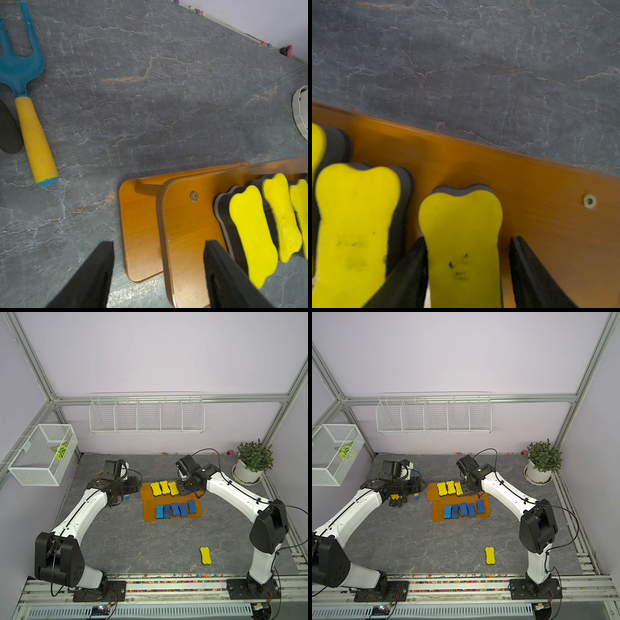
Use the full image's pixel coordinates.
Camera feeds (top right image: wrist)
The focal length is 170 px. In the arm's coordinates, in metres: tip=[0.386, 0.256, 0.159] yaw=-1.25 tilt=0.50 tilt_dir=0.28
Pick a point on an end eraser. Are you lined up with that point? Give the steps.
End eraser: at (462, 240)
Going straight down, the gripper lands at: (469, 248)
Error right in the image ≈ -0.003 m
Error up in the image ≈ 0.013 m
Image right, in the arm's axes = (cos(yaw), sin(yaw)) = (cos(-1.25), sin(-1.25)) = (0.315, -0.949)
Image up, in the arm's axes = (-sin(yaw), cos(yaw)) = (0.949, 0.315)
Move = error right * image right + error up * image up = -0.003 * (0.315, -0.949) + 0.013 * (0.949, 0.315) = (0.011, 0.007) m
New position = tip + move = (0.386, 0.256) + (0.011, 0.007) = (0.397, 0.263) m
Distance to move = sqrt(0.011^2 + 0.007^2) = 0.013 m
Lined up (within 0.02 m)? 0.013 < 0.02, so yes
